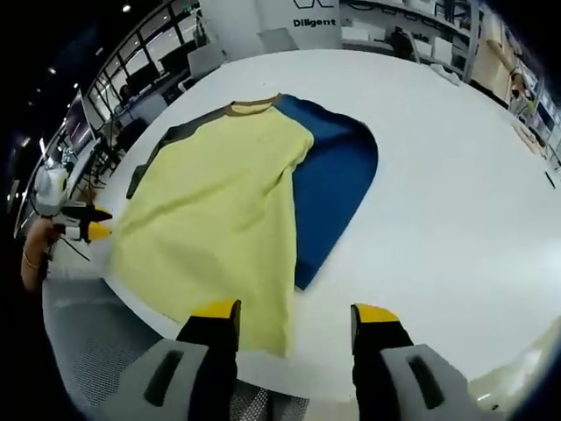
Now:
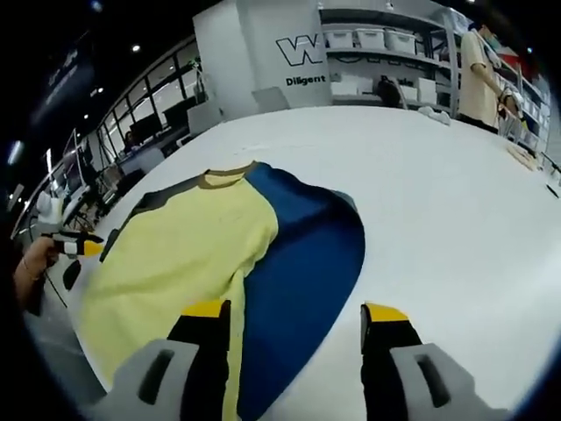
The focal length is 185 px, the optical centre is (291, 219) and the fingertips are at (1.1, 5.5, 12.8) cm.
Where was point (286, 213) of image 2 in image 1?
[318, 133]
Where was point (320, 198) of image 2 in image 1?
[344, 123]
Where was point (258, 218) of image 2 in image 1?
[294, 136]
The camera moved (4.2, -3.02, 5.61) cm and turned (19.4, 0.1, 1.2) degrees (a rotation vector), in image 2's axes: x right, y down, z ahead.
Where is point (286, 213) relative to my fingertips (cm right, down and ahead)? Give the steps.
Match in image 1: (318, 133)
Lens distortion: too large to triangulate
Depth ≈ 22.1 cm
Right of the camera = (x − centre x) × depth / focal length = (286 − 291) × 22.1 / 185 = -0.6 cm
Down from the camera = (y − centre y) × depth / focal length = (213 − 219) × 22.1 / 185 = -0.7 cm
Offset = (right, down, depth) − fingertips = (-0.6, -0.7, 22.1) − (1.1, 5.5, 12.8) = (-1.7, -6.2, 9.3) cm
Is that point where the fingertips would close? no
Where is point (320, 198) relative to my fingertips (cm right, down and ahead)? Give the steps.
Match in image 1: (344, 123)
Lens distortion: too large to triangulate
Depth ≈ 21.4 cm
Right of the camera = (x − centre x) × depth / focal length = (320 − 291) × 21.4 / 185 = 3.4 cm
Down from the camera = (y − centre y) × depth / focal length = (198 − 219) × 21.4 / 185 = -2.4 cm
Offset = (right, down, depth) − fingertips = (3.4, -2.4, 21.4) − (1.1, 5.5, 12.8) = (2.3, -7.9, 8.6) cm
Is that point where the fingertips would close? no
